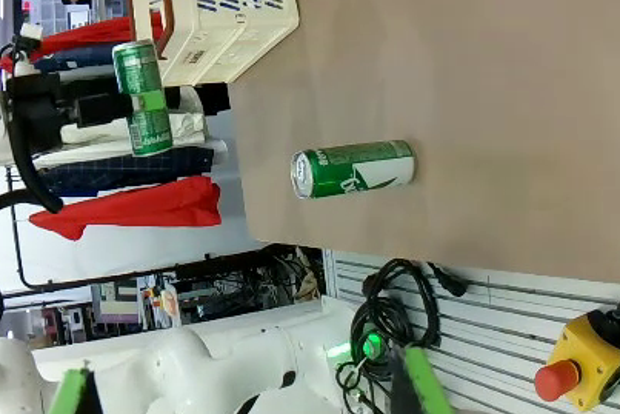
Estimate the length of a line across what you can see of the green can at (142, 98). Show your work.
Real size: about 13.0 cm
Endpoints: (131, 43), (154, 153)
Size in pixels = sqrt((154 - 131)^2 + (153 - 43)^2) = 112 px
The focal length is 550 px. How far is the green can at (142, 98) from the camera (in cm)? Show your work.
Distance = focal length * real size / size in pixels = 550 * 13.0 / 112 = 63.8 cm
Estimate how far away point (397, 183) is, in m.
0.608
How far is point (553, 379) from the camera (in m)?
0.475
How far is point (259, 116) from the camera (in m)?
1.047
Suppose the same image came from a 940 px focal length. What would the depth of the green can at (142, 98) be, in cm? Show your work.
Distance = focal length * real size / size in pixels = 940 * 13.0 / 112 = 109.1 cm
